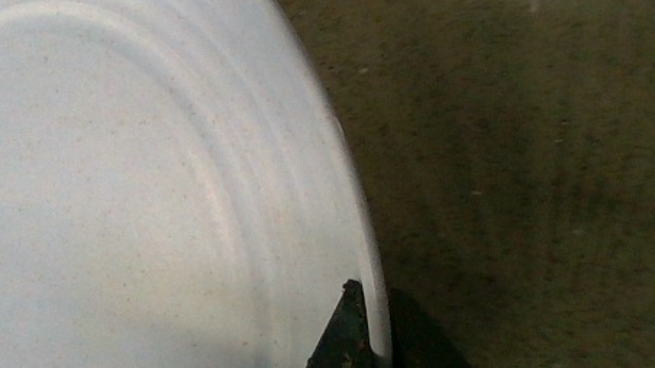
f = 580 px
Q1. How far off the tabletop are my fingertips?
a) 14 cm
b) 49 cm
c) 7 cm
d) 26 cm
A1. a

